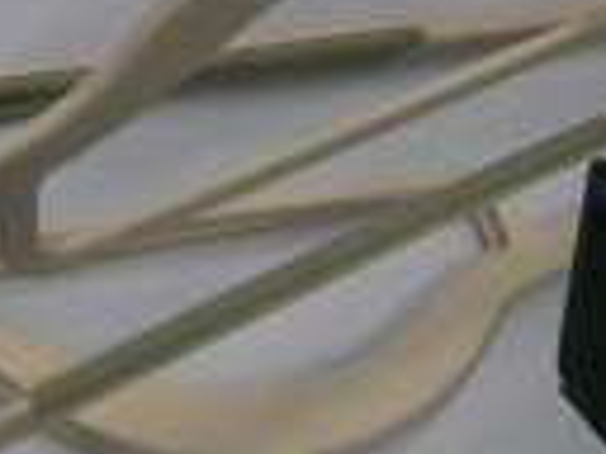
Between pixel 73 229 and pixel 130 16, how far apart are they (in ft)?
0.278

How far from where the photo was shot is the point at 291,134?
1.001 ft

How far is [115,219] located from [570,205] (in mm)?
124

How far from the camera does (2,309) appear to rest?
10.08 inches

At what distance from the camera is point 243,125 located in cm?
30.4

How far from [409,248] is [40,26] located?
0.131 meters

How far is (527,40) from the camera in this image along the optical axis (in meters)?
0.339

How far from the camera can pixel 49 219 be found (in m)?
0.274

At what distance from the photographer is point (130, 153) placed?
0.954 feet

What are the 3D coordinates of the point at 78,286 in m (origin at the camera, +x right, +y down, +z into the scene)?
(-0.058, 0.016, 0.264)

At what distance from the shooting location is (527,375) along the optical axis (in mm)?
272

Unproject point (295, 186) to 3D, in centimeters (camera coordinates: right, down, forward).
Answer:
(-0.3, -1.1, 29.6)

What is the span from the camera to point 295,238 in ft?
0.933

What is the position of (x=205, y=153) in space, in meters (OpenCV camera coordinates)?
(-0.028, -0.021, 0.295)

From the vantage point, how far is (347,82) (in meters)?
0.319

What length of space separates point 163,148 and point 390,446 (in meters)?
0.102
